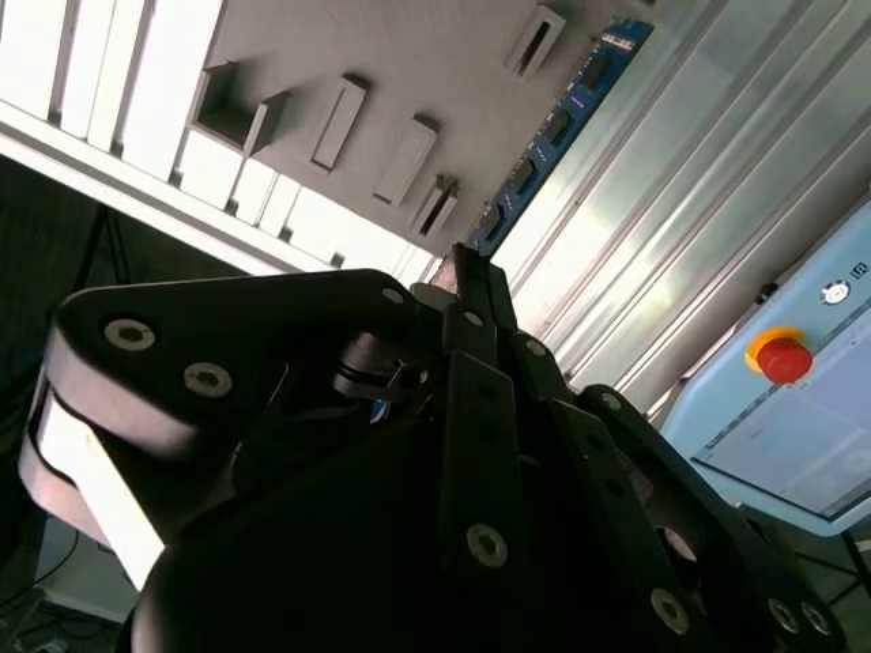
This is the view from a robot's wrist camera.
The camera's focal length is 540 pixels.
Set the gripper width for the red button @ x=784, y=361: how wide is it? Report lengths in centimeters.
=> About 2.8 cm.
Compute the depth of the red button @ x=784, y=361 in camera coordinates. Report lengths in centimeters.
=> About 33.3 cm.
